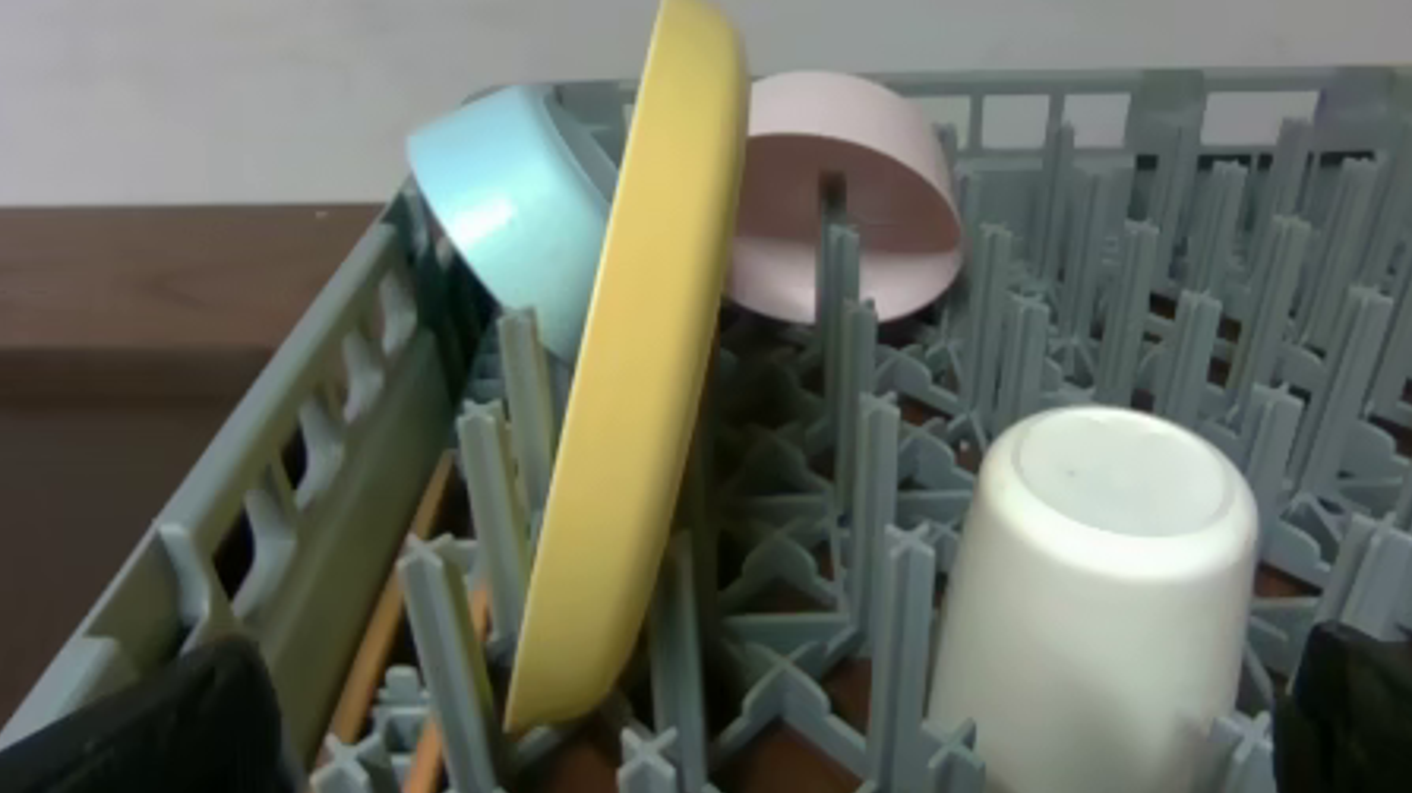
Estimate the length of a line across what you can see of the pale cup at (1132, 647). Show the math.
Real size ≈ 6.1 cm
Endpoints: (947, 606), (1239, 672)
Size in pixels = sqrt((1239 - 947)^2 + (672 - 606)^2) = 299 px
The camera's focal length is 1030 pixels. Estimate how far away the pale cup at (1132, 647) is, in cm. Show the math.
Depth = focal length * real size / size in pixels = 1030 * 6.1 / 299 = 21.0 cm
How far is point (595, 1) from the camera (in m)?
0.559
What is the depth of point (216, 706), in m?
0.084
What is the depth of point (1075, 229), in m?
0.506
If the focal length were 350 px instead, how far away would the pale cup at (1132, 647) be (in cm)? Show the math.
Depth = focal length * real size / size in pixels = 350 * 6.1 / 299 = 7.1 cm
